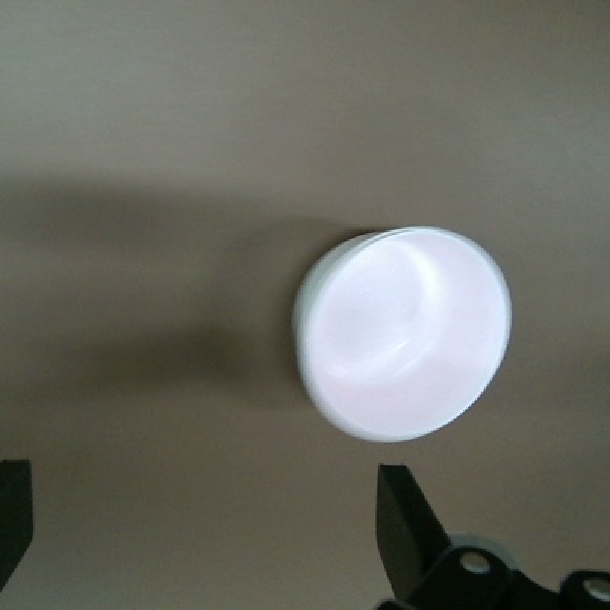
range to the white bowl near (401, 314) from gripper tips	0.23 meters
